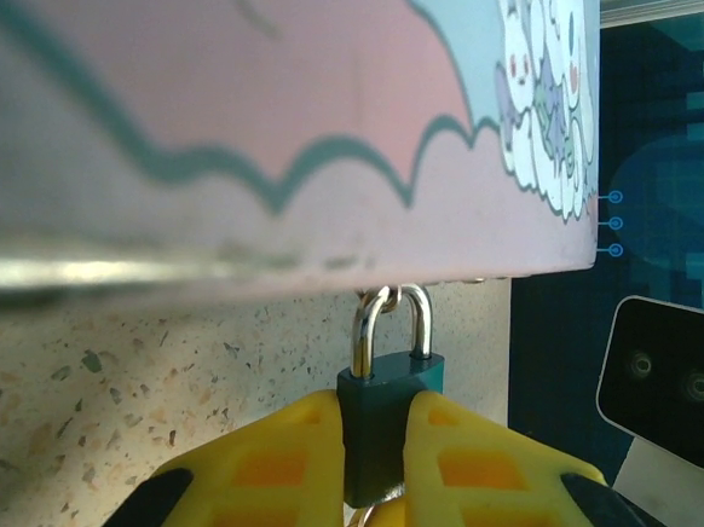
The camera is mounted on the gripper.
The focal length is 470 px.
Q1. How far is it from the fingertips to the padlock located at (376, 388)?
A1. 1.3 cm

